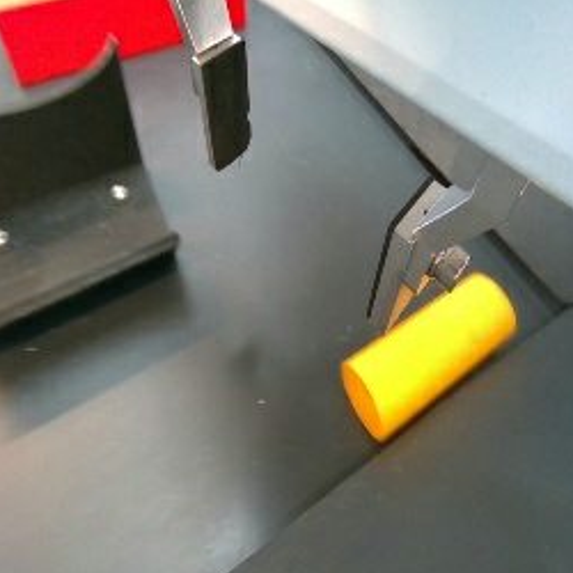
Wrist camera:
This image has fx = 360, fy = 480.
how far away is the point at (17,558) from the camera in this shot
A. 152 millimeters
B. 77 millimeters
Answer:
A.
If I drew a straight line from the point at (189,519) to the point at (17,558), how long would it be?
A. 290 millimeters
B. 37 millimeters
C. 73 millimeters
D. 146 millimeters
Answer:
C.
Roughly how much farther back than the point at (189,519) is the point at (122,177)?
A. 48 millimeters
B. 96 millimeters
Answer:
B.
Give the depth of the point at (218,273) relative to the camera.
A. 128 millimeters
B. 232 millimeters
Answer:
B.
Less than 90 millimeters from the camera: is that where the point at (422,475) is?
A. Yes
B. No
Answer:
B.
